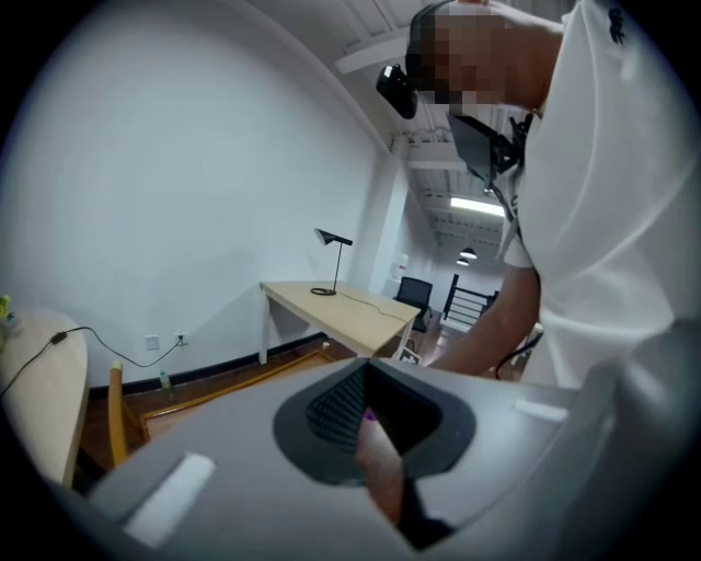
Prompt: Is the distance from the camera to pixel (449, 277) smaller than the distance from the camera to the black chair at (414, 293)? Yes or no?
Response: no

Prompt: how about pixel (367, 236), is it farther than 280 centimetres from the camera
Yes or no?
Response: no

